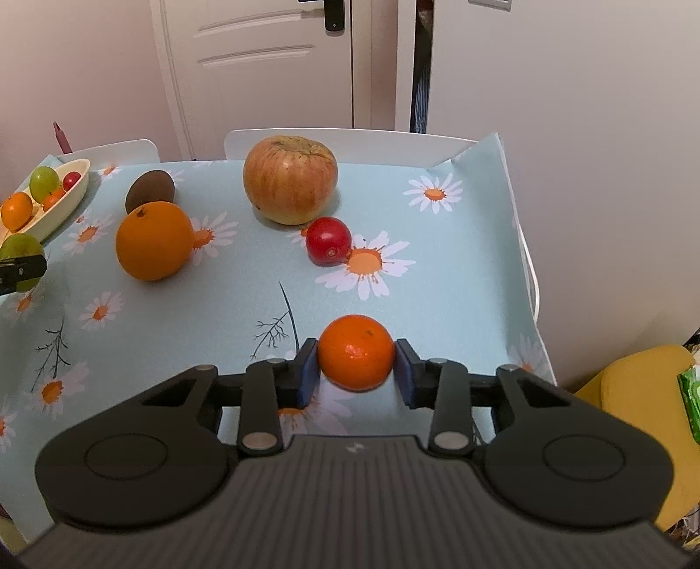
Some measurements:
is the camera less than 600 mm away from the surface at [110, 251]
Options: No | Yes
Yes
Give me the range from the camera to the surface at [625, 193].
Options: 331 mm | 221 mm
331 mm
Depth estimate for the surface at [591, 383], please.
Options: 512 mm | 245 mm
512 mm
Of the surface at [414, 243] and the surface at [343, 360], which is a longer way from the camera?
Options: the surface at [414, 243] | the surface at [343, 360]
the surface at [414, 243]
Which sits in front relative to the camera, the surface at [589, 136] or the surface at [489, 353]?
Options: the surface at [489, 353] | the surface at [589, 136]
the surface at [489, 353]
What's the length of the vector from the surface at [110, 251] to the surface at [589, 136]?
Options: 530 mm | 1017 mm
530 mm
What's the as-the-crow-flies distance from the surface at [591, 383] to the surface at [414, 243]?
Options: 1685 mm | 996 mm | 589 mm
589 mm
